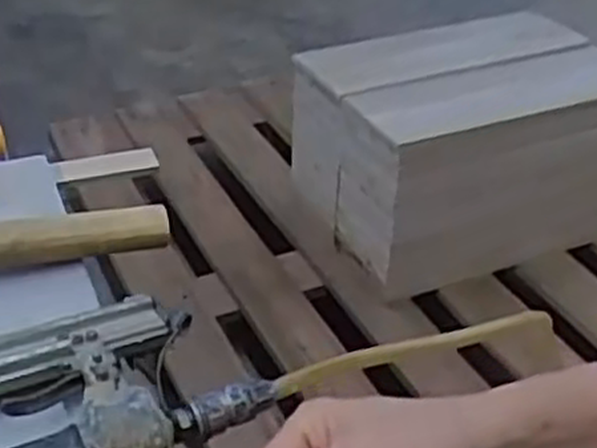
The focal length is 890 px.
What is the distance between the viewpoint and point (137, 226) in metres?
0.592

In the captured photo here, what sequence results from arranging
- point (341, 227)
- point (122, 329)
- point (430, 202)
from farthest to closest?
point (341, 227)
point (430, 202)
point (122, 329)

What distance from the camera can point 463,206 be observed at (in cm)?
133.0

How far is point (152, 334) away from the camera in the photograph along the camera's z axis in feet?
1.703

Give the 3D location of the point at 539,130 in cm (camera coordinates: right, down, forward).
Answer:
(34.6, -13.6, 133.2)

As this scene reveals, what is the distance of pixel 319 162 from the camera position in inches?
55.78

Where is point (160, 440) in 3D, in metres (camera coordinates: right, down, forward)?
(-0.066, 0.104, 0.427)

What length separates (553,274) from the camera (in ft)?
4.938

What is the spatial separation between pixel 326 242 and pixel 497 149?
319 mm

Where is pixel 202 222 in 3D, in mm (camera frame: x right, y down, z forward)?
(-153, -2, 1424)

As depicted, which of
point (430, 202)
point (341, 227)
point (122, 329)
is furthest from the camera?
point (341, 227)

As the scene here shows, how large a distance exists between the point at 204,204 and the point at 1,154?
2.462ft

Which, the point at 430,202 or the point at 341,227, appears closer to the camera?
the point at 430,202

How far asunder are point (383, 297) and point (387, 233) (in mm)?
95

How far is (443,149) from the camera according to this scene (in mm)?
1249

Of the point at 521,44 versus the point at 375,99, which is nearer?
the point at 375,99

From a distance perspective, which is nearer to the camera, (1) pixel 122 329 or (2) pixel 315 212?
(1) pixel 122 329

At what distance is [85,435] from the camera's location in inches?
16.71

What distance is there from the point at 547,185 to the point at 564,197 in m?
0.054

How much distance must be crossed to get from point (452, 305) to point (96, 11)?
1549mm

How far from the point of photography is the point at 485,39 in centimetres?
150.1

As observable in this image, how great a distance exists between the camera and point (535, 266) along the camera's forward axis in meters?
1.492

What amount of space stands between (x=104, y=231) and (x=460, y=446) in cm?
28.2
